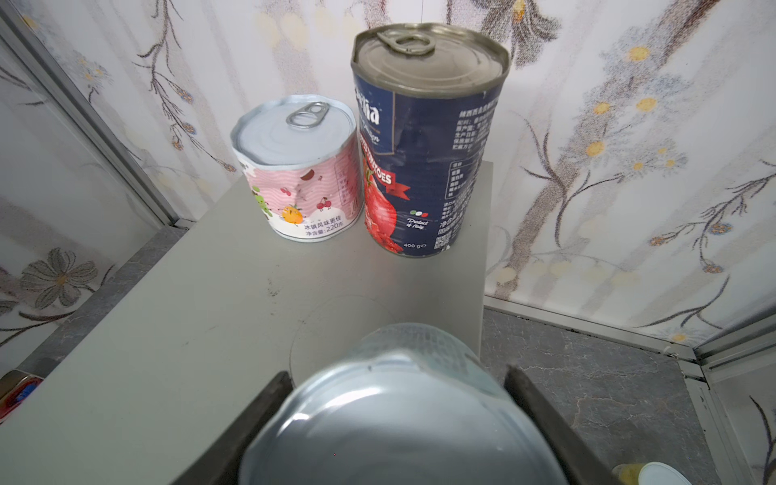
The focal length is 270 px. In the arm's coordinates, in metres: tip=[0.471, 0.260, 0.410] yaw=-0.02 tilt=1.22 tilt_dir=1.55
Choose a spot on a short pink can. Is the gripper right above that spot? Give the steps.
Short pink can: pixel (295, 138)
Spot straight below the gripper: (395, 421)
Gap right in the picture ≈ -0.059 m
Gap up in the picture ≈ 0.124 m
Picture right, in the arm's axes = (cos(yaw), sin(yaw)) = (cos(-0.02), sin(-0.02)) = (1.000, -0.020)
Picture up, in the arm's axes = (-sin(yaw), cos(yaw)) = (0.020, 1.000)
Move = gap right * picture right + gap up * picture up = -0.059 * (1.000, -0.020) + 0.124 * (0.020, 1.000) = (-0.057, 0.125) m
New position = tip + move = (0.471, 0.260) + (-0.057, 0.125) = (0.414, 0.385) m
Length of the move = sqrt((-0.057)^2 + 0.125^2) = 0.137 m
Lined up (within 0.02 m)? 0.137 >= 0.02, so no
